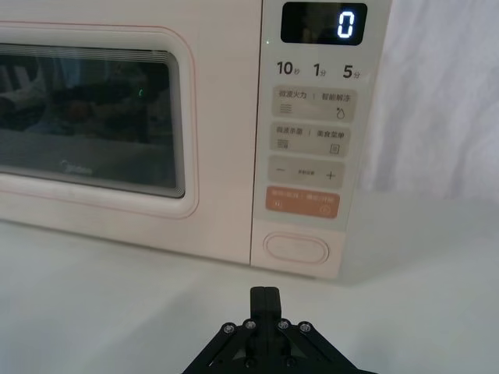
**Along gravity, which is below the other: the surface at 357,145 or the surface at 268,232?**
It's the surface at 268,232.

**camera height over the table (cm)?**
The camera is at 20.7cm.

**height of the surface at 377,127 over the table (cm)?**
Its height is 7.7cm.

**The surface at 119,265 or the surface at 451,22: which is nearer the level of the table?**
It's the surface at 119,265.

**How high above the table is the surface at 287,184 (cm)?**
It's 10.4cm up.

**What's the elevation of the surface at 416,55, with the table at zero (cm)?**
It's 19.6cm up.

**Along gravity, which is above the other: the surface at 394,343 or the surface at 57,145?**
The surface at 57,145 is higher.

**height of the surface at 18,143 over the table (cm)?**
It's 10.3cm up.

